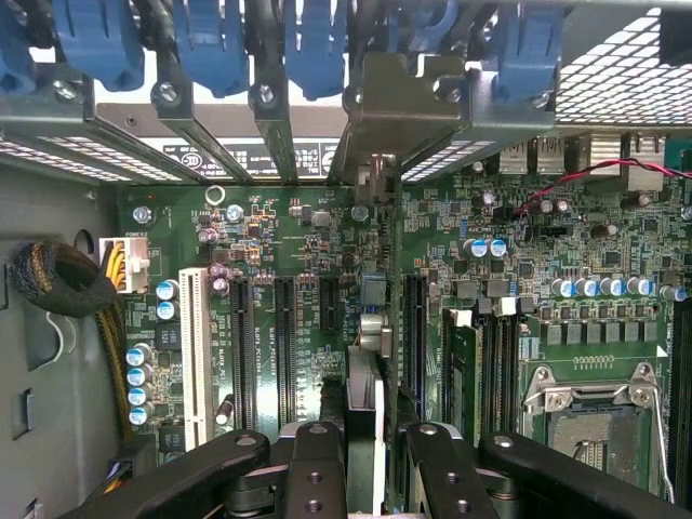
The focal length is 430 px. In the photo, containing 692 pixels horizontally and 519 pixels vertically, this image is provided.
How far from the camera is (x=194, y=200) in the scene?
19.6 cm

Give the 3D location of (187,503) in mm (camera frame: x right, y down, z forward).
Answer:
(-30, 45, 80)

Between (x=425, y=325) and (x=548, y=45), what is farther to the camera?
(x=425, y=325)

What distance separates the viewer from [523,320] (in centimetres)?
20.0

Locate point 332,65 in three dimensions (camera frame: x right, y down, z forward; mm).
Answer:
(-2, -38, 82)

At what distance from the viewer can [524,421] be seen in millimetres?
215

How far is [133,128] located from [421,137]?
72mm

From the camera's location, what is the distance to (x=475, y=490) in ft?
0.25

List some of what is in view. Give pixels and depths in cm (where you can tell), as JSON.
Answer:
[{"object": "blue latches", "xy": [315, 42], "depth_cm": 7.8}, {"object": "gpu", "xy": [363, 394]}, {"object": "memory stick", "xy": [463, 368], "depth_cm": 19.1}, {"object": "processor socket", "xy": [588, 416], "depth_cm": 21.7}, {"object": "green motherboard", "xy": [292, 228], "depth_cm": 20.1}]

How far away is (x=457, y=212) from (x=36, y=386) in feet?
0.61

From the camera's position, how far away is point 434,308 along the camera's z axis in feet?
0.68

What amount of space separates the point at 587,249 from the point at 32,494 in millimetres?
254

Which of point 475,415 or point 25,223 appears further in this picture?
point 475,415

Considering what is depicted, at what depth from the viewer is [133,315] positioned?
0.643ft

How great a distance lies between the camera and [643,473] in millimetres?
222

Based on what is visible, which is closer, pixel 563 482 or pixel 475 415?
pixel 563 482

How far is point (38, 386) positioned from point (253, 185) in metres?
0.12

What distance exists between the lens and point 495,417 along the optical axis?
0.21 m
